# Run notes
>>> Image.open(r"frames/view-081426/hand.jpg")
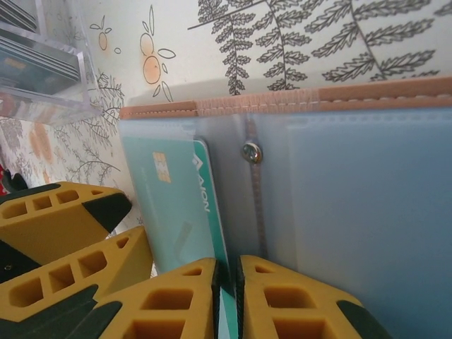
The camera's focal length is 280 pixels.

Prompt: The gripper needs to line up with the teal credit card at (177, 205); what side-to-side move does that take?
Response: About 1.8 centimetres left, I think.

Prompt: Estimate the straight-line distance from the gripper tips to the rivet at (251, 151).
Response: About 4.2 centimetres.

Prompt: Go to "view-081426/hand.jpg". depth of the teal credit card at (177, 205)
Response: It's roughly 10.0 centimetres from the lens.

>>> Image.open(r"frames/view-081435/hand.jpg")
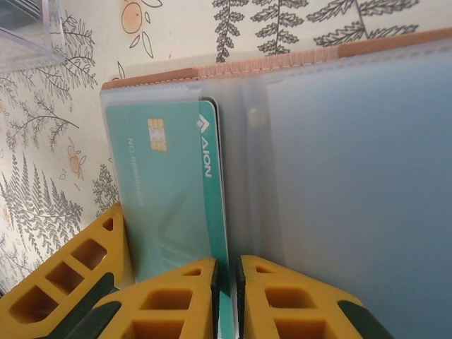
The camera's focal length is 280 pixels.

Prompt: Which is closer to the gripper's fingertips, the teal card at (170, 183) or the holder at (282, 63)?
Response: The teal card is the nearer one.

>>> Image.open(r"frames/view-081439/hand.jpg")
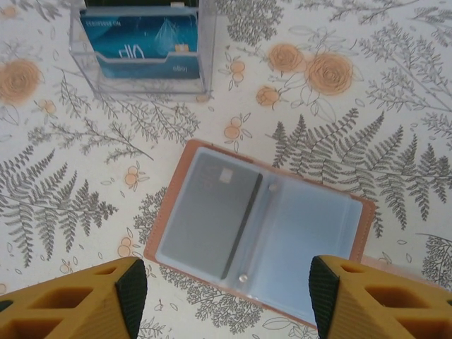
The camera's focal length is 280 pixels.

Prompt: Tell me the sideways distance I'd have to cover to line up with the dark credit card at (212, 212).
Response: Approximately 1.2 centimetres left.

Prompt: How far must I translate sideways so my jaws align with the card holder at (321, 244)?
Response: For the card holder at (321, 244): 7.1 centimetres right.

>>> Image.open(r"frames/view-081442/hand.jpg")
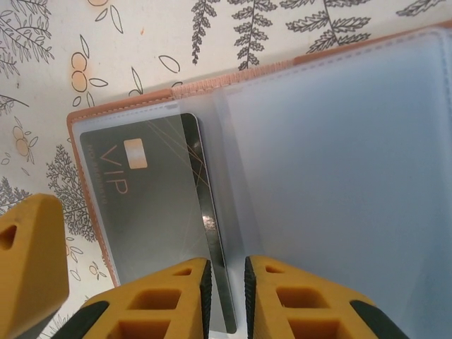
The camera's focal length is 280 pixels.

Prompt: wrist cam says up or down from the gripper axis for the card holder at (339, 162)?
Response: Needs to go up.

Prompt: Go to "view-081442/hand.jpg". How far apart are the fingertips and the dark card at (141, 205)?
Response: Estimated at 4.6 centimetres.

